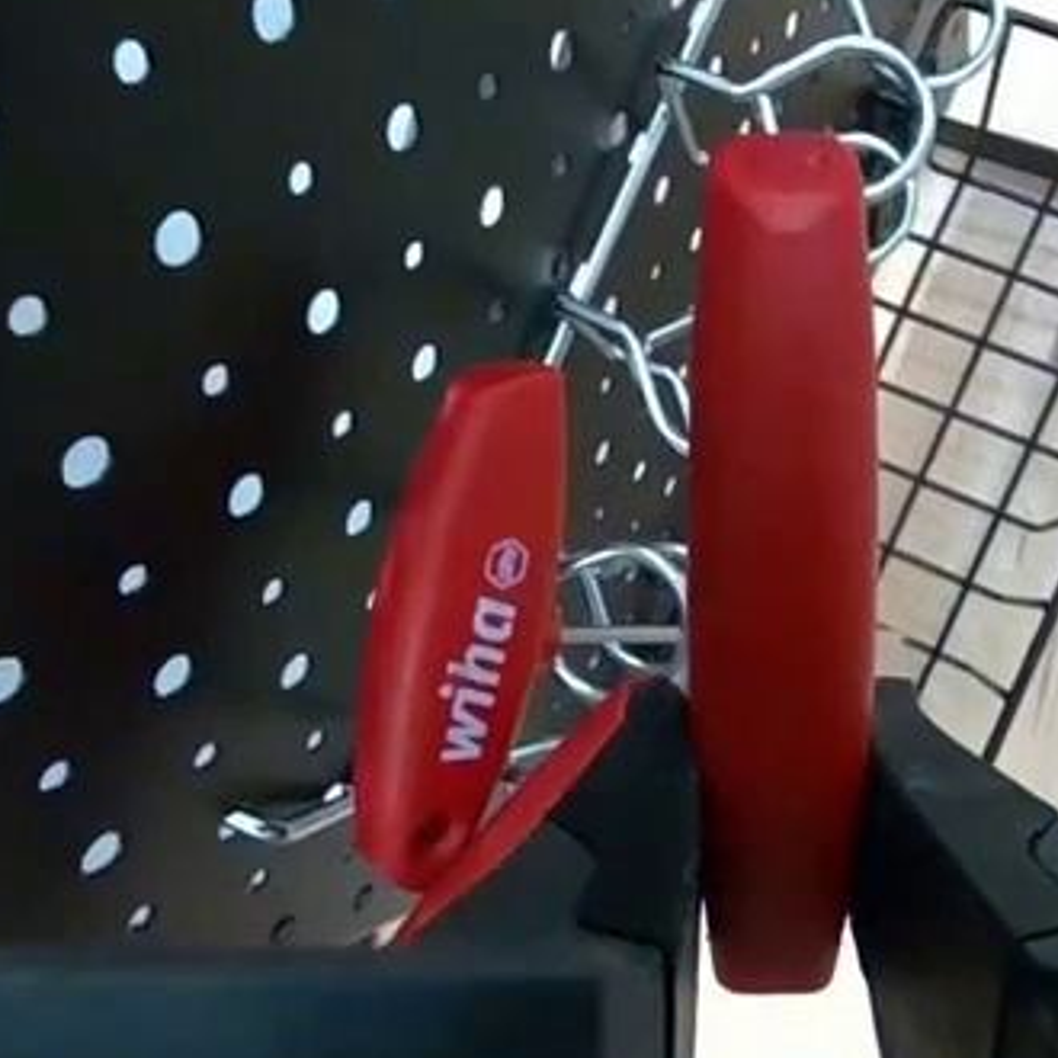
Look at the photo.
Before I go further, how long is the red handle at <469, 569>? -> about 7.2 cm
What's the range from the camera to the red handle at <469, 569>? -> about 13.5 cm
